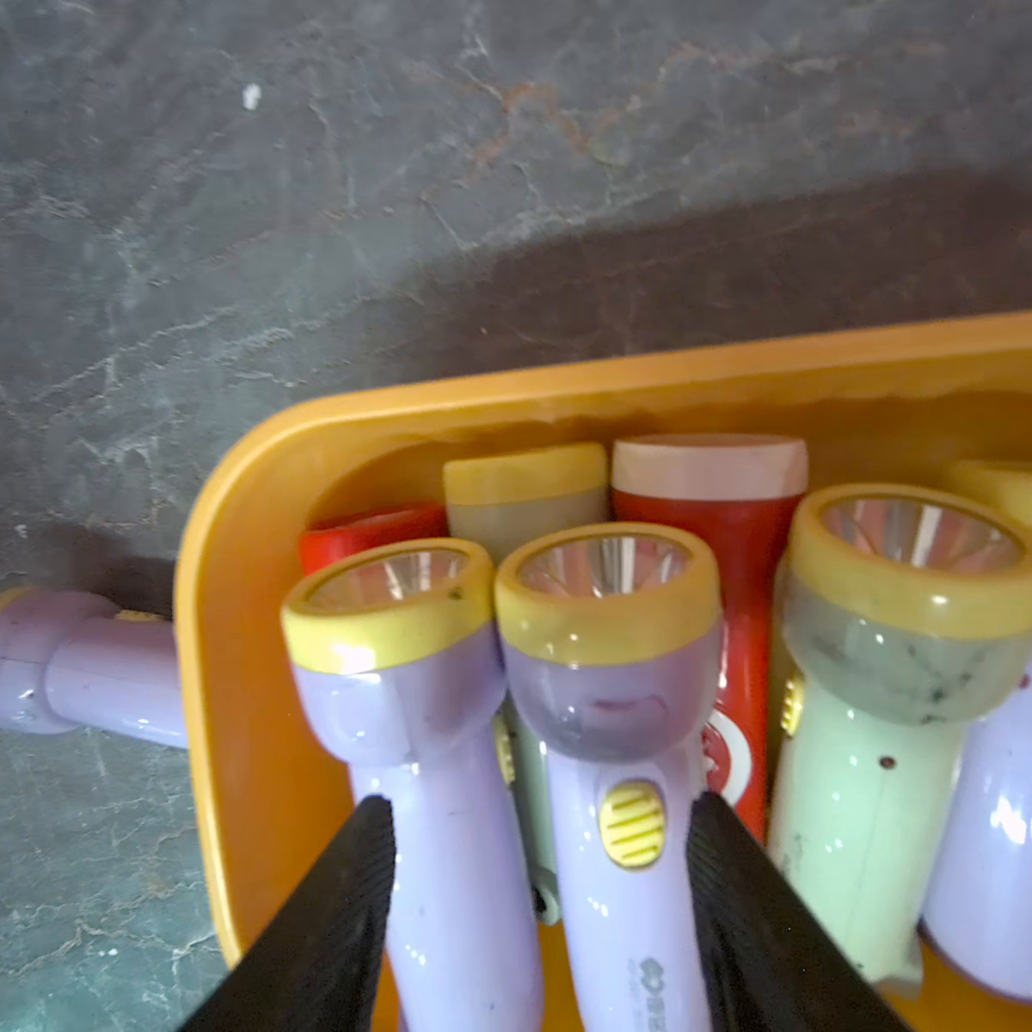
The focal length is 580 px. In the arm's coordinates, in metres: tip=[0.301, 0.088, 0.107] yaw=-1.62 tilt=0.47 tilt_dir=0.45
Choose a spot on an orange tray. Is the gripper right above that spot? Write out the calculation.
Orange tray: at (253, 499)
Going straight down, the gripper lands at: (563, 770)
Gap right in the picture ≈ -0.082 m
Gap up in the picture ≈ 0.049 m
Picture right, in the arm's axes = (cos(yaw), sin(yaw)) = (cos(-1.62), sin(-1.62)) = (-0.049, -0.999)
Picture up, in the arm's axes = (-sin(yaw), cos(yaw)) = (0.999, -0.049)
Move = gap right × picture right + gap up × picture up = -0.082 × (-0.049, -0.999) + 0.049 × (0.999, -0.049) = (0.053, 0.080) m
Goal = tip + move = (0.301, 0.088) + (0.053, 0.080) = (0.354, 0.168) m
Length of the move = √(0.053² + 0.080²) = 0.096 m
Lined up (within 0.02 m)? 0.096 ≥ 0.02, so no
